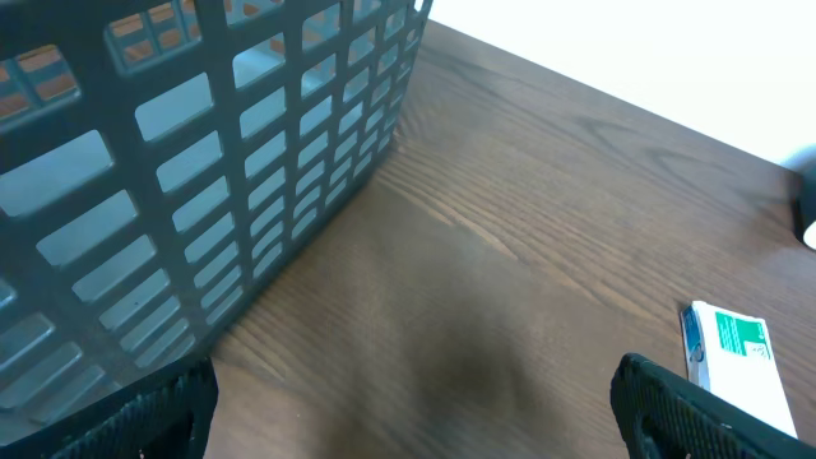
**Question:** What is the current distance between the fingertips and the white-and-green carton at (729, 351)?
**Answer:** 0.313m

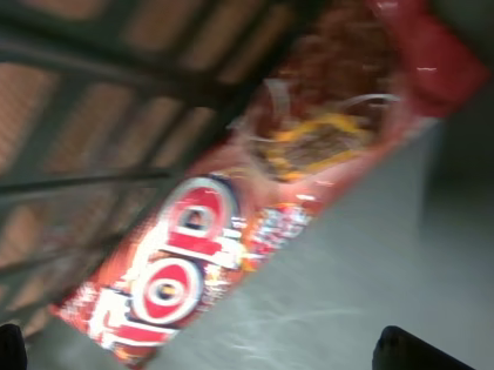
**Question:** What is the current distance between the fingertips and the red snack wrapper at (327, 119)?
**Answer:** 0.077m

